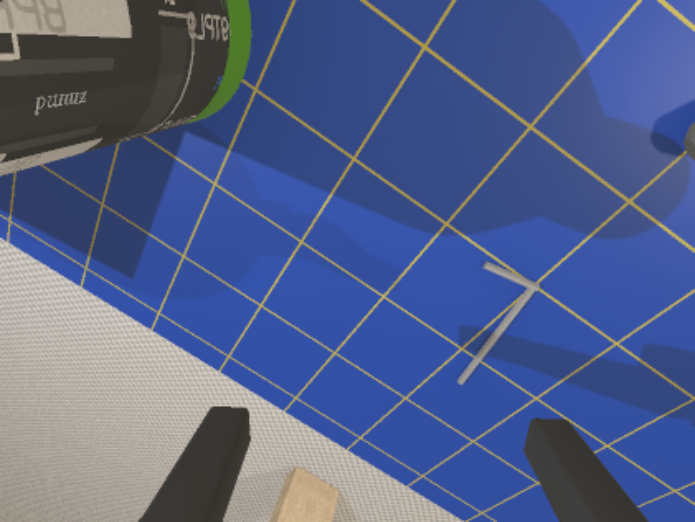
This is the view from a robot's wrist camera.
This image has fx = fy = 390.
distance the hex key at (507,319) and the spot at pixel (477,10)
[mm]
108 millimeters.
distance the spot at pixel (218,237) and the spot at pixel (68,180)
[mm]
72 millimeters.
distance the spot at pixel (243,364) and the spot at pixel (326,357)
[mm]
47 millimeters.
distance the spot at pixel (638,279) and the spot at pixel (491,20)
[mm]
102 millimeters.
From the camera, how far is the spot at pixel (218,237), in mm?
172 millimeters.
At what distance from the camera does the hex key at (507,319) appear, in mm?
156 millimeters.
